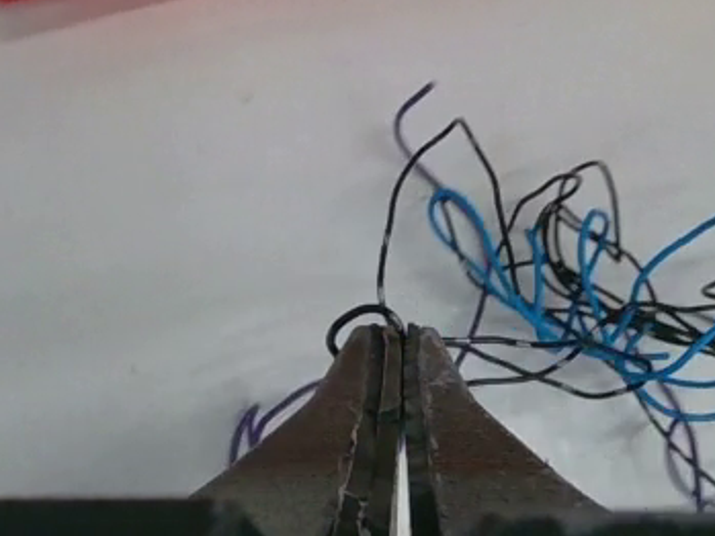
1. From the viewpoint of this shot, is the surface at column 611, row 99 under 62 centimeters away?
Yes
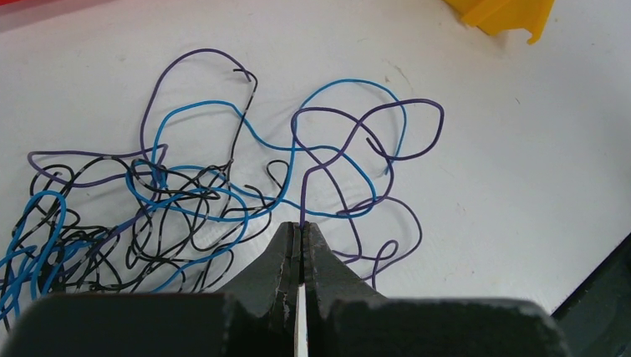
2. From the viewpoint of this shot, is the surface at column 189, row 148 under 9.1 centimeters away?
No
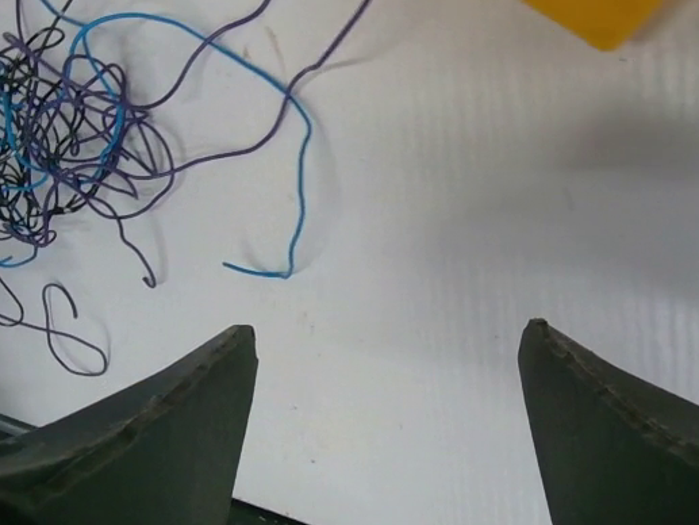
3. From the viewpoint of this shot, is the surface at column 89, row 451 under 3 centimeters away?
No
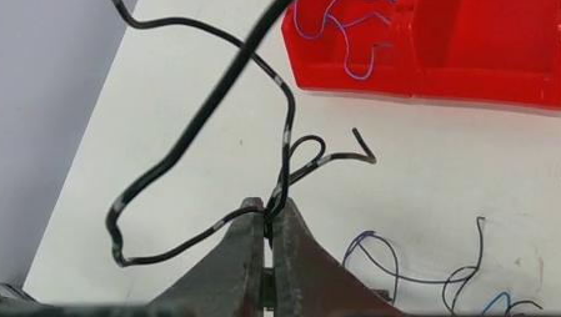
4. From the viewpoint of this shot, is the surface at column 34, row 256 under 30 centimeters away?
No
